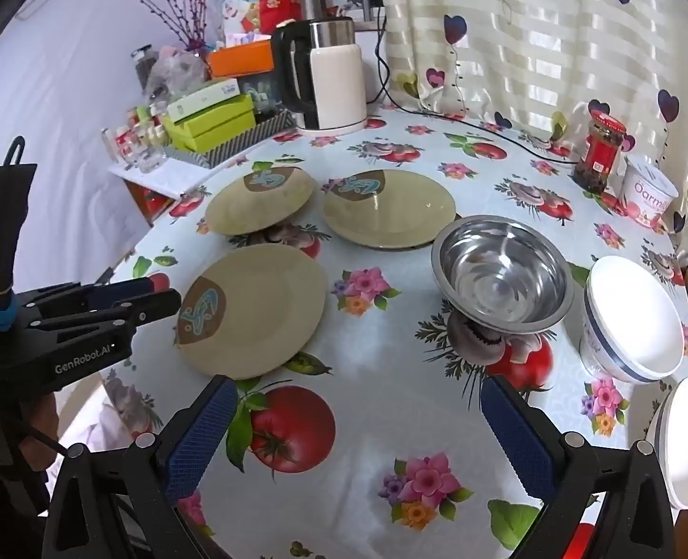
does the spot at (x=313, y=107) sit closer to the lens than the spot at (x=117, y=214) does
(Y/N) Y
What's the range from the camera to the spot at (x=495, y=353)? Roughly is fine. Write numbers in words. Eight inches
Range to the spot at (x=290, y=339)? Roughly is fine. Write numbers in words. Nine inches
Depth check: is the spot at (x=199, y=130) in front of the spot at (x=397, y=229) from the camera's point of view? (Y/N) N
